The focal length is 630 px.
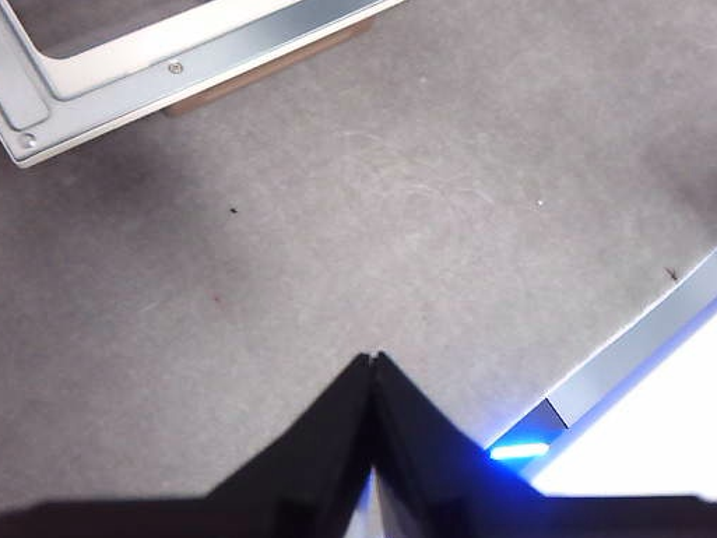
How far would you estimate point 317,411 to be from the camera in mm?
104

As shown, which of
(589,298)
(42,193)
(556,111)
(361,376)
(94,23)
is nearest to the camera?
(361,376)

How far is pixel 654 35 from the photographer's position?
439 mm

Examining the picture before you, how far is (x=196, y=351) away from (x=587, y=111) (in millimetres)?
288

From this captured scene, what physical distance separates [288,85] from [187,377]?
174 millimetres

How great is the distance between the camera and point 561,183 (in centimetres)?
39.5

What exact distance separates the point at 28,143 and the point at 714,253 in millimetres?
401

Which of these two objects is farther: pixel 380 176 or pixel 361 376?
pixel 380 176

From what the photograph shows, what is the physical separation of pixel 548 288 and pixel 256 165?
18.6 cm

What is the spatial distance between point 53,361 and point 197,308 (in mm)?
70

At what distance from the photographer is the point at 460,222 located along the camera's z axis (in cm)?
37.4

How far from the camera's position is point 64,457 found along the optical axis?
0.302 metres

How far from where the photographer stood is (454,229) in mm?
372

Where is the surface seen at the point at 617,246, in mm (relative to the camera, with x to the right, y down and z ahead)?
(162, -14, 395)

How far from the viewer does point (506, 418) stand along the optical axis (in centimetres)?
35.4

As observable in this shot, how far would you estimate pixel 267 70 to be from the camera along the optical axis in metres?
0.365

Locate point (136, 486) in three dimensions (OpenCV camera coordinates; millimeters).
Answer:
(-104, 103, 306)

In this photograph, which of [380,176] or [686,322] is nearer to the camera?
[380,176]

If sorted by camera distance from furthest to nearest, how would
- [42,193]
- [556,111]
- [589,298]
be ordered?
[556,111], [589,298], [42,193]

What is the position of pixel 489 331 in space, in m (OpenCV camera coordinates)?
(0.075, 0.036, 0.363)

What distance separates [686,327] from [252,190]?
0.911 ft

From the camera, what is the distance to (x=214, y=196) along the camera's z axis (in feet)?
1.131
